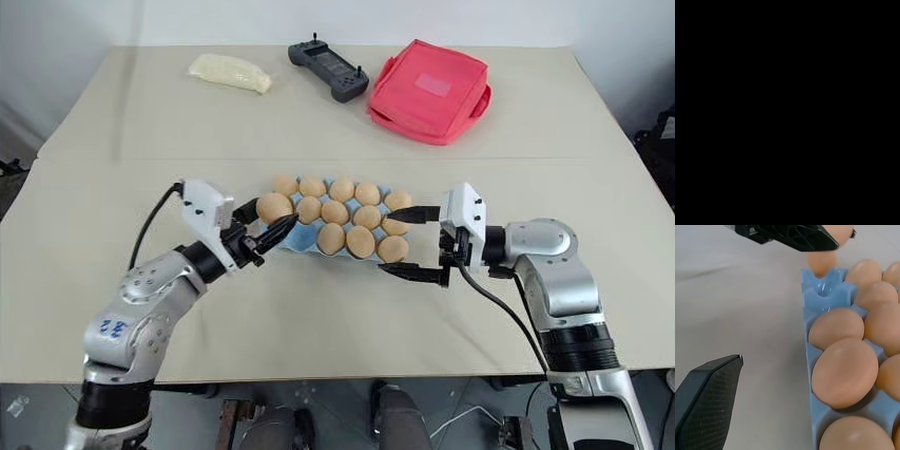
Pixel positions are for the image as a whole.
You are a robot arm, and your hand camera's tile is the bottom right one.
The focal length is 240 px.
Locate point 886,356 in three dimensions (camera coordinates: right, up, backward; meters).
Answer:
(0.081, -0.015, -0.185)

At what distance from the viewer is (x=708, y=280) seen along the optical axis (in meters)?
0.326

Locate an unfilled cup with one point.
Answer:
[825, 295]

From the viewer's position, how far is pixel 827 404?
0.152m

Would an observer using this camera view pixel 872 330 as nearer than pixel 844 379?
No

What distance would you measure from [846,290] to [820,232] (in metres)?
0.083

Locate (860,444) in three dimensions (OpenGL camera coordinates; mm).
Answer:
(39, -57, -121)

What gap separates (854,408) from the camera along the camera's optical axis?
15.4cm

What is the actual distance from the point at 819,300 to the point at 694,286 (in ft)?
0.561

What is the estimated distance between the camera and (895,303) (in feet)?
0.650

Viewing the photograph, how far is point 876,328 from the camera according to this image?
0.188 m

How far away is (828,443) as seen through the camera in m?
0.129

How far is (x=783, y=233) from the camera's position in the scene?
0.621 feet

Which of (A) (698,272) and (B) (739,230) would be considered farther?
(A) (698,272)

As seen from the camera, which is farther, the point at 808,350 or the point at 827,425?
the point at 808,350

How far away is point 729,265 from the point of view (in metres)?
0.350

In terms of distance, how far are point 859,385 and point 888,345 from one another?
60 mm
